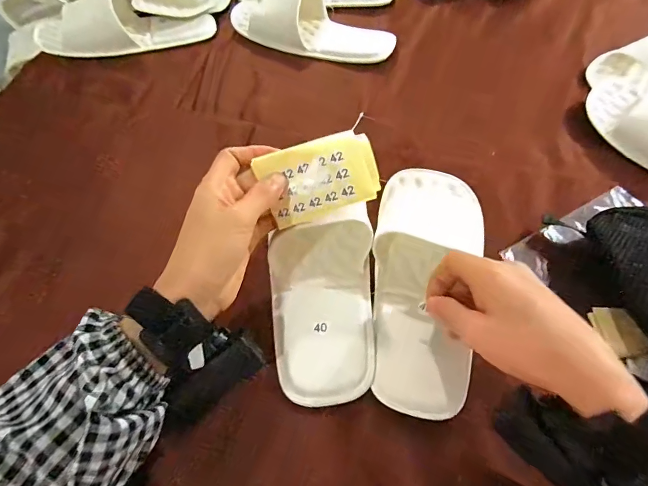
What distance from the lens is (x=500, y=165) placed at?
442 millimetres

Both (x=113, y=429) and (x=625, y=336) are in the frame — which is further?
(x=625, y=336)

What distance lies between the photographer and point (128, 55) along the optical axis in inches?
20.92

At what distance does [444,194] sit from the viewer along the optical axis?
0.39 meters

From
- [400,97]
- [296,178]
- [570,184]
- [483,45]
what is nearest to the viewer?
[296,178]

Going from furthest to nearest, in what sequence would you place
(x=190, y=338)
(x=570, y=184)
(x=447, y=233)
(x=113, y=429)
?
(x=570, y=184), (x=447, y=233), (x=190, y=338), (x=113, y=429)

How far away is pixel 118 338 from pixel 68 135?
0.41m

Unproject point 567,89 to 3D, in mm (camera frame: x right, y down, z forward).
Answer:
(325, -204, 493)

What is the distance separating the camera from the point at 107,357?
0.816ft

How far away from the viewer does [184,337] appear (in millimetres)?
272

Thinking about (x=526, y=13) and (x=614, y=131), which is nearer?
(x=614, y=131)

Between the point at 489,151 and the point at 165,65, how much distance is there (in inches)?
17.47

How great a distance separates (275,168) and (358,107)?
0.729ft

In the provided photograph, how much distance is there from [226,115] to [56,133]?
0.769 ft

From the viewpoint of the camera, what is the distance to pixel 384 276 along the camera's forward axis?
35.5 cm

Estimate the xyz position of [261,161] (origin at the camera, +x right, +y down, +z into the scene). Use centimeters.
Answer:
(-4.9, -6.5, 31.1)

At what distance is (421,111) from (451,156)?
7.7 centimetres

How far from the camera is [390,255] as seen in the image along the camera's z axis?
1.201 feet

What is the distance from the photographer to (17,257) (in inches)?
23.11

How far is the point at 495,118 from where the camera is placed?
0.48m

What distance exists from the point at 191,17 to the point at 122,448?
0.57 m

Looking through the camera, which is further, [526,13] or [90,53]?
[526,13]

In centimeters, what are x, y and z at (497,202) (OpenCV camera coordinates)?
(19.0, -4.5, 41.7)
